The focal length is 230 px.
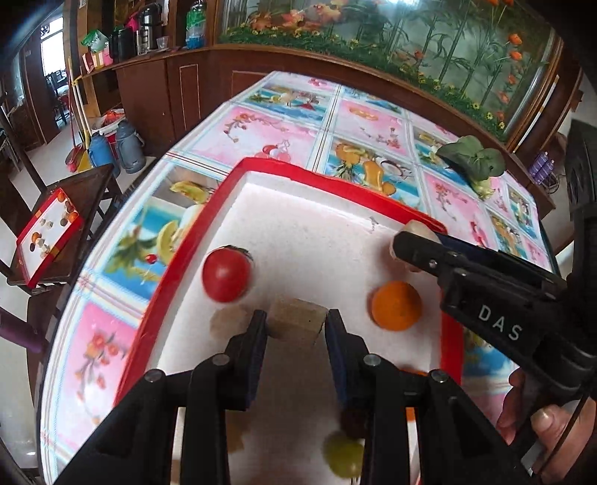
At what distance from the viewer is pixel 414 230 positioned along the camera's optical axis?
0.455 feet

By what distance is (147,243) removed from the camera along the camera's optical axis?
0.148m

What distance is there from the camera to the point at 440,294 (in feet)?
0.580

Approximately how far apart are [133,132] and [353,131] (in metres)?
1.351

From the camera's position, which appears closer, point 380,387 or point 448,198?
point 380,387

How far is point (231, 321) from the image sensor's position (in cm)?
13.8

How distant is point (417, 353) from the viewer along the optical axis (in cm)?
14.5

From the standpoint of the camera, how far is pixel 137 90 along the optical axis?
797 millimetres

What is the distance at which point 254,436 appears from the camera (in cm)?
10.3

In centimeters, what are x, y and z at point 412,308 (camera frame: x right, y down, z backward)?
(7.6, 3.3, -13.3)

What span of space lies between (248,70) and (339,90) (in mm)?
856

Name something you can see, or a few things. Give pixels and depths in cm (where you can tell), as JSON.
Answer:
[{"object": "leafy green vegetable", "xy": [472, 159], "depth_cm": 27.3}, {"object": "red tomato", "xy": [226, 275], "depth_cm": 12.8}, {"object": "red-rimmed white tray", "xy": [299, 170], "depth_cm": 17.9}, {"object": "tan cube", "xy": [297, 323], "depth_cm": 10.6}, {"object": "green grape", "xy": [342, 457]}]

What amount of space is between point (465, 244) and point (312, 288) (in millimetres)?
115

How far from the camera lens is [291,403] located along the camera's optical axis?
0.117 metres

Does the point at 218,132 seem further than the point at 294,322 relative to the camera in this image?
Yes

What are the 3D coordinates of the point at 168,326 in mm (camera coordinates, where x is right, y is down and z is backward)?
(-80, 44, -124)

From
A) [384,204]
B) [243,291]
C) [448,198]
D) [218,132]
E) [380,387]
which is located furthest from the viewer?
[448,198]

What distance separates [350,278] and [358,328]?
38mm
